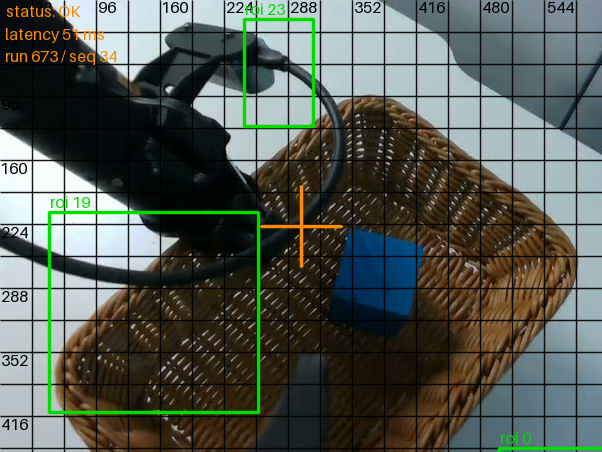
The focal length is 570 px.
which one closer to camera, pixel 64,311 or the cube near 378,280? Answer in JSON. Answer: {"result": "cube near 378,280"}
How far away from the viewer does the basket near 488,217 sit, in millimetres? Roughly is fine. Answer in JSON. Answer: {"result_mm": 429}
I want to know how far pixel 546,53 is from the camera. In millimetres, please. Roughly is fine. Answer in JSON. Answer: {"result_mm": 591}
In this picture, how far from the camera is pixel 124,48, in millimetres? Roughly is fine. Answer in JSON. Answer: {"result_mm": 598}
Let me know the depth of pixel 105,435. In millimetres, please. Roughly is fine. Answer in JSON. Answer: {"result_mm": 306}
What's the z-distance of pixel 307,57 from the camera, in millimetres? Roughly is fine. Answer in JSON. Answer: {"result_mm": 602}
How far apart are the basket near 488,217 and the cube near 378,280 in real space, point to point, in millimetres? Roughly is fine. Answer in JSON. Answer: {"result_mm": 110}
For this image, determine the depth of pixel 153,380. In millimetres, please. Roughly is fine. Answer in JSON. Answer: {"result_mm": 405}
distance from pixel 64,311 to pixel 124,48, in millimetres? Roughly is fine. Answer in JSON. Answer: {"result_mm": 293}
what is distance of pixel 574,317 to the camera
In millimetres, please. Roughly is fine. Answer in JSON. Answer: {"result_mm": 462}
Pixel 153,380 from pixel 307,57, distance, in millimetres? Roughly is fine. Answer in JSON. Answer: {"result_mm": 368}
